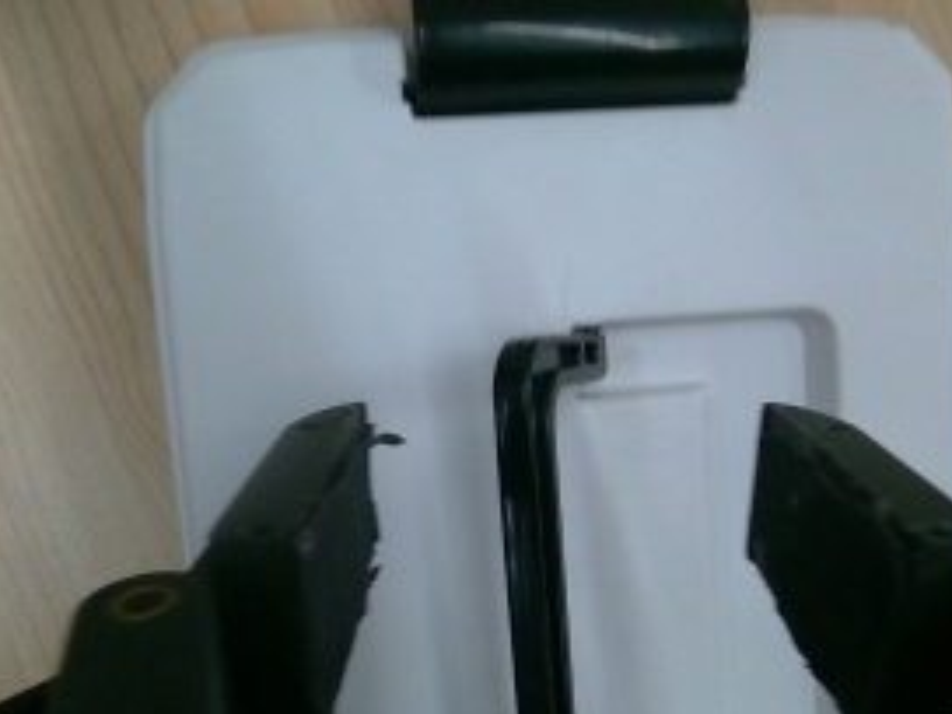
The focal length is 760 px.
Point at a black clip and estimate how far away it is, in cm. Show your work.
Pixel: (575, 54)
Edge pixels: (407, 57), (747, 57)
Span in pixels = 747 - 407 = 340 px
Real span ≈ 6.7 cm
Depth = focal length * real span / span in pixels = 760 * 6.7 / 340 = 15.0 cm
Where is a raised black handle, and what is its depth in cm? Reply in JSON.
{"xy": [533, 579], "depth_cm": 12.5}
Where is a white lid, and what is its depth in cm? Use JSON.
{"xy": [292, 229], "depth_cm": 15.0}
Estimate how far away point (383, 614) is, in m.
0.16
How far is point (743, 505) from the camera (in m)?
0.17
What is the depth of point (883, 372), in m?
0.17
